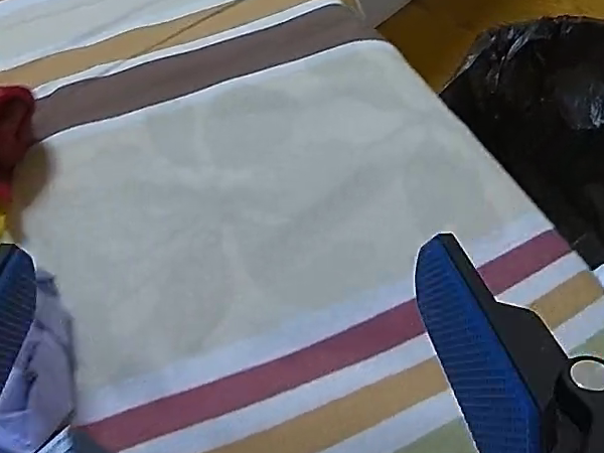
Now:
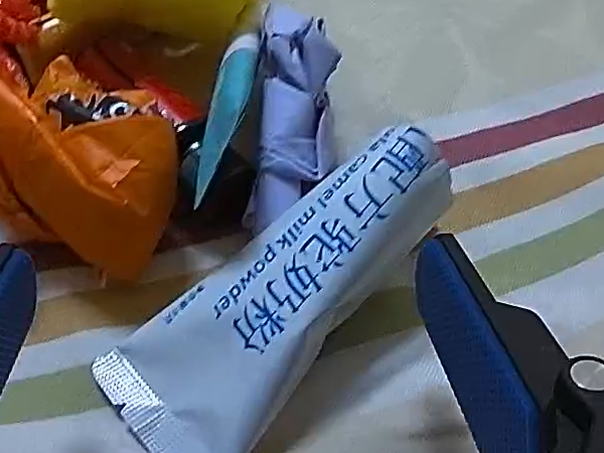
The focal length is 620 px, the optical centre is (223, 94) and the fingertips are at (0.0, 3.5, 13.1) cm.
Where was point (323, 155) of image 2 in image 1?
[34, 426]
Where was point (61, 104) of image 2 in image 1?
out of view
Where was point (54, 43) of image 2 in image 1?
out of view
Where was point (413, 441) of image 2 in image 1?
out of view
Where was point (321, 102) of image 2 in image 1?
[31, 373]
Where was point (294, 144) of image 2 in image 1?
[4, 419]
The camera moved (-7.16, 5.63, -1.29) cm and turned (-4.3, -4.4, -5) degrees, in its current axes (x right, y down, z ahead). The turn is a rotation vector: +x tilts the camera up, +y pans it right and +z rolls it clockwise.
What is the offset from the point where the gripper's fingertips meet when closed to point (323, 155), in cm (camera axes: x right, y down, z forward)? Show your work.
Same point in image 1: (34, 426)
Lens distortion: too large to triangulate
Depth ≈ 16.3 cm
Right of the camera = (x - centre x) * depth / focal length = (323 - 223) * 16.3 / 620 = 2.6 cm
Down from the camera = (y - centre y) * depth / focal length = (155 - 94) * 16.3 / 620 = 1.6 cm
From the fingertips = (right, down, depth) - fingertips = (2.6, 1.6, 16.3) - (0.0, 3.5, 13.1) = (2.6, -1.9, 3.2) cm
Is that point where the fingertips would close? no
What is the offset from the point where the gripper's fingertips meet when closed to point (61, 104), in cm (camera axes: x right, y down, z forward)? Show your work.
Same point in image 1: out of view, so can't triangulate
Depth ≈ 15.4 cm
Right of the camera = (x - centre x) * depth / focal length = (61 - 223) * 15.4 / 620 = -4.0 cm
Down from the camera = (y - centre y) * depth / focal length = (104 - 94) * 15.4 / 620 = 0.2 cm
From the fingertips = (right, down, depth) - fingertips = (-4.0, 0.2, 15.4) - (0.0, 3.5, 13.1) = (-4.0, -3.3, 2.3) cm
Is that point where the fingertips would close? no
